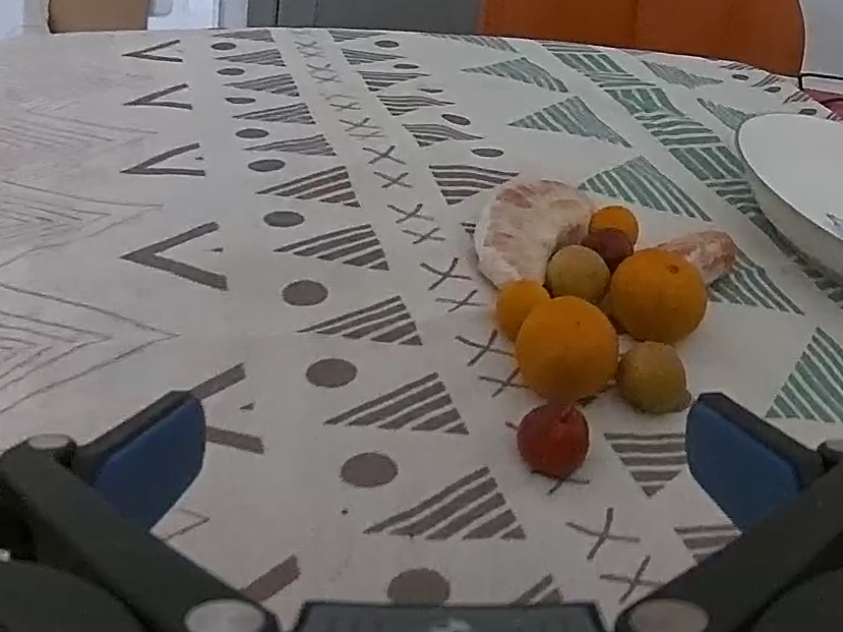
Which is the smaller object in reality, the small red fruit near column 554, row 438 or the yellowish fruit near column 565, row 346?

the small red fruit

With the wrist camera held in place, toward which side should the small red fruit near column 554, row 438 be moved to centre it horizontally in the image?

left

